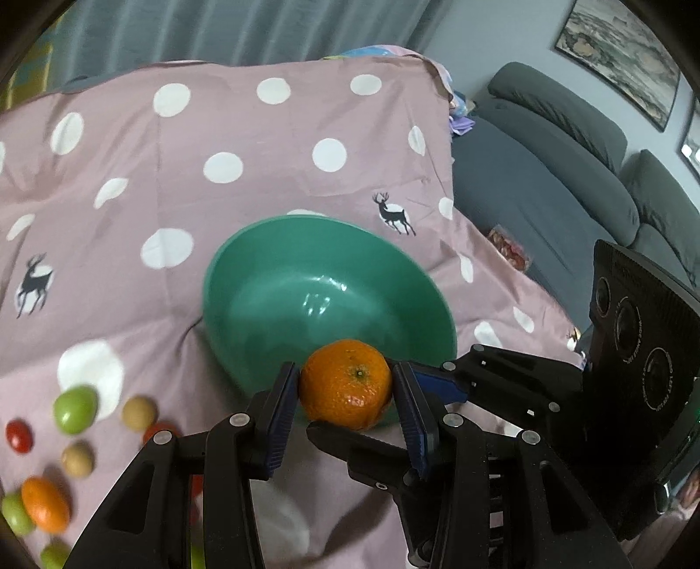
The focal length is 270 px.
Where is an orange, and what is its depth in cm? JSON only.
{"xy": [346, 378], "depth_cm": 10.5}
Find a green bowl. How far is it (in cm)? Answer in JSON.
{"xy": [292, 285], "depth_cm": 28.1}
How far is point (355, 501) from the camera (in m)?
0.16
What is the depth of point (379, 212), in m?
0.50
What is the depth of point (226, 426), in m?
0.07
